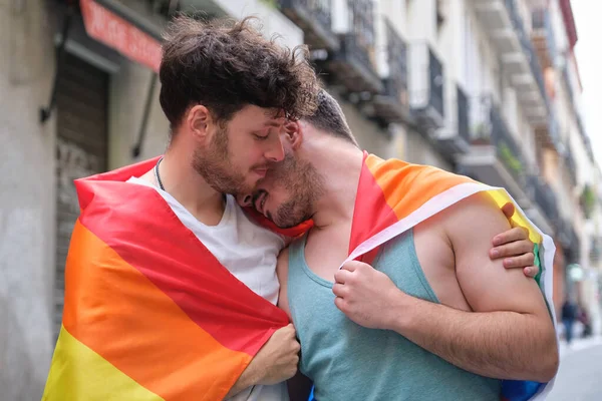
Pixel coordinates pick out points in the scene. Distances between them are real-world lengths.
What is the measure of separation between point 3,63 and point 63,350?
4.57 m

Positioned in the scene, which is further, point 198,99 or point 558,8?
point 558,8

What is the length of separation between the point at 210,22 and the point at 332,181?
26.2 inches

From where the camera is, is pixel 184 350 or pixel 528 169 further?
pixel 528 169

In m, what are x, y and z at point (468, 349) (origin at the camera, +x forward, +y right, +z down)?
(2.72, 0.45, 0.40)

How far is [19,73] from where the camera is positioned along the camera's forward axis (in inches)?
282

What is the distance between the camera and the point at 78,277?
287 centimetres

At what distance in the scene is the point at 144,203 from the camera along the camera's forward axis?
3.00 metres

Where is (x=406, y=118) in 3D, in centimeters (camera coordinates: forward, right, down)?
(1622, 170, -132)

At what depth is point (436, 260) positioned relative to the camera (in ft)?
9.35

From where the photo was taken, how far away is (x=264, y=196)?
3.24 meters

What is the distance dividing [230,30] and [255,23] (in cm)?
27

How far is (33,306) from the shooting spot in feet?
23.4

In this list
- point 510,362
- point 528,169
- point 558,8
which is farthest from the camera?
point 558,8

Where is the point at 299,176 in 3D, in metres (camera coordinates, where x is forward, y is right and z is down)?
(3.21, 0.00, -0.07)

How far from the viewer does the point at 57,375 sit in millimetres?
2834

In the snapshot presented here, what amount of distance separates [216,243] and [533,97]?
3035 cm

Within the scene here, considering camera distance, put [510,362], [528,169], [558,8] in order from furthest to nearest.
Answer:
[558,8] → [528,169] → [510,362]

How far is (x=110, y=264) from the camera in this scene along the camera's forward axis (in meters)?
2.84

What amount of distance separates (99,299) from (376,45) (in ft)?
41.2

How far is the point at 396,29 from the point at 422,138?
2.49 m

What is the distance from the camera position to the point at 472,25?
22828 mm
